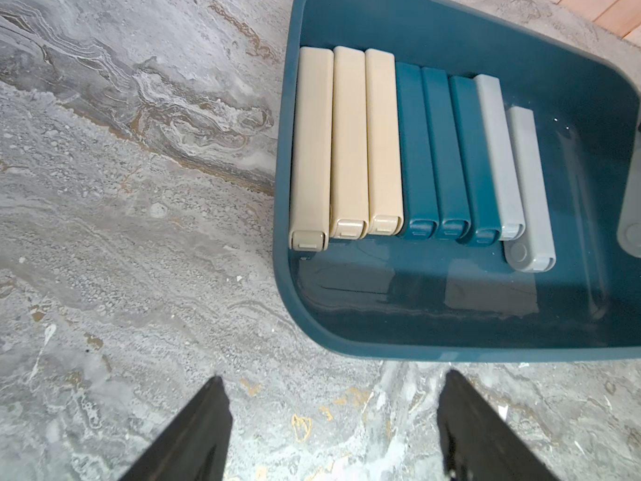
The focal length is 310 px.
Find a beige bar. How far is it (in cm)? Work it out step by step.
Location: (385, 178)
Edges: (382, 51), (385, 235)
Apparent size = sqrt((385 - 382)^2 + (235 - 51)^2) = 184 px
Real size: about 14.1 cm
Distance = focal length * real size / apparent size = 310 * 14.1 / 184 = 23.8 cm
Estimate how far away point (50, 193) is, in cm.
19.7
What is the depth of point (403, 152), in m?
0.248
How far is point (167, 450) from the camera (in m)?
0.066
